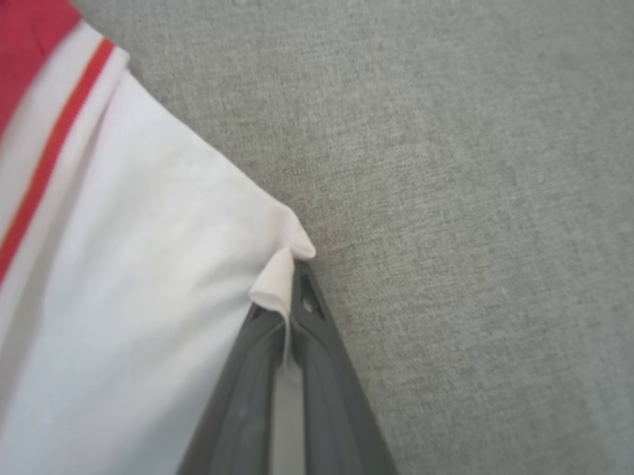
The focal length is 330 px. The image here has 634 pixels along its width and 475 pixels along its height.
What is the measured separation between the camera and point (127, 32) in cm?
11.6

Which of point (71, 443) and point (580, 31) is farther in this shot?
point (580, 31)

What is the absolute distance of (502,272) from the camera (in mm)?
101

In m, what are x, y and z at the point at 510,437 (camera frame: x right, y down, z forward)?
(0.055, 0.057, 0.089)

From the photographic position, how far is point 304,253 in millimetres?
95

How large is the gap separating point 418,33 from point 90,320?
0.144m

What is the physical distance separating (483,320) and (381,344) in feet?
0.104

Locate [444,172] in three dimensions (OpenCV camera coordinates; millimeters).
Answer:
(41, -21, 109)

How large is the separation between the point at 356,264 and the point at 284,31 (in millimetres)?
88

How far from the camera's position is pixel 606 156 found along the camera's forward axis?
0.117 metres

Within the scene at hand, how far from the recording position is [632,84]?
0.129m

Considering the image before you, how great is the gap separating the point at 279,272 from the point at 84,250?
5.6 centimetres

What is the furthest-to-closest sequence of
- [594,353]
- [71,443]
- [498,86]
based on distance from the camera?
[498,86] → [594,353] → [71,443]

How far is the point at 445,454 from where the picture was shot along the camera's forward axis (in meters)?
0.086

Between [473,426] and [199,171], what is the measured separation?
0.109 meters

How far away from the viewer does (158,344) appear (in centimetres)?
8.2

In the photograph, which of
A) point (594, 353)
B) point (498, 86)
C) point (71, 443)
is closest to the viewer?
point (71, 443)

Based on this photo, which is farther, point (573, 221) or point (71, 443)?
point (573, 221)

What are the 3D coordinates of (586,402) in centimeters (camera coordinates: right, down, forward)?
(7.9, 4.9, 9.3)

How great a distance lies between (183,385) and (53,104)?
0.306 ft

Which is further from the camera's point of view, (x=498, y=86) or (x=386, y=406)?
(x=498, y=86)

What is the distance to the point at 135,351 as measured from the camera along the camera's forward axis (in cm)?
8.1

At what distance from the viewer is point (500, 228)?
105 millimetres
